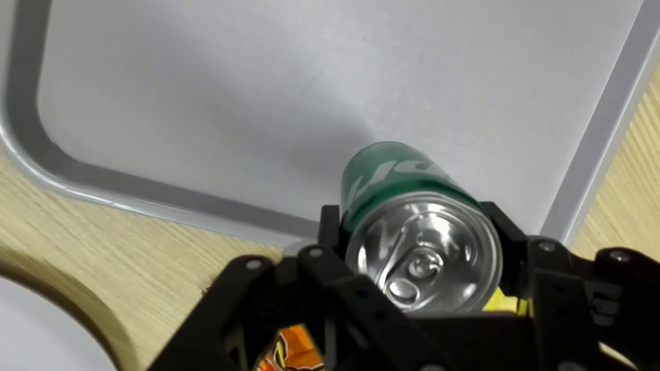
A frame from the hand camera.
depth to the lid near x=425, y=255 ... 14 cm
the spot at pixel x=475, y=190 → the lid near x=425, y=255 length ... 18 cm
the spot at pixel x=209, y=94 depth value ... 26 cm
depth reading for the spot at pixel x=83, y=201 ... 27 cm
